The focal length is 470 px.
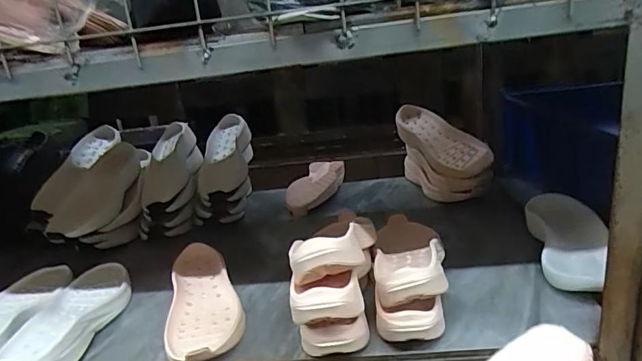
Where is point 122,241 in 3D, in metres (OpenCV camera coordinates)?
(-0.414, 0.128, 0.976)

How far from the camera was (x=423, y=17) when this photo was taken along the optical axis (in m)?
0.445

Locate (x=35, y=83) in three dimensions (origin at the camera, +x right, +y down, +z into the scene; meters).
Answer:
(-0.295, -0.100, 0.484)

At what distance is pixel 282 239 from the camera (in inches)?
39.05

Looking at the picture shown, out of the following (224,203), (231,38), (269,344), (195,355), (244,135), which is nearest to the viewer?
(231,38)

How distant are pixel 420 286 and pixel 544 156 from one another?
2.098 ft

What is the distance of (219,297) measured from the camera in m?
0.696

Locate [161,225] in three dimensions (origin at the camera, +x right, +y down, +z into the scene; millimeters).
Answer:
(-322, 91, 945)

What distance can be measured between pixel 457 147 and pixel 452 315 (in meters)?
0.483

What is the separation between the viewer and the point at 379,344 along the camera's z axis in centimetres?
58.4

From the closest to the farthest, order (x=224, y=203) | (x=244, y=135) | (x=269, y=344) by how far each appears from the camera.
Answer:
(x=269, y=344) < (x=224, y=203) < (x=244, y=135)

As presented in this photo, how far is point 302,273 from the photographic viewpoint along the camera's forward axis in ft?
1.741

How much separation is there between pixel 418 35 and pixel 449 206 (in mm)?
582

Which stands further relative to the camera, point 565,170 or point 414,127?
point 414,127

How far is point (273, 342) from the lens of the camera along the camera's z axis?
2.050 feet

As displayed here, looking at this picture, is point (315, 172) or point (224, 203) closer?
point (224, 203)

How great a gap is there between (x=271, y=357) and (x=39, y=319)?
1.184 ft

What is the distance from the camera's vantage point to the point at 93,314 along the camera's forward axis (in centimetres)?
67.3

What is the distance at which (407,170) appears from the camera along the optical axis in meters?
1.152

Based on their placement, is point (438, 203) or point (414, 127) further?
point (414, 127)

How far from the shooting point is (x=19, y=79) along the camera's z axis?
19.10 inches

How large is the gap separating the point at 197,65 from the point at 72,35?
0.456ft

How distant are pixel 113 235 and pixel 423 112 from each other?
2.481 feet
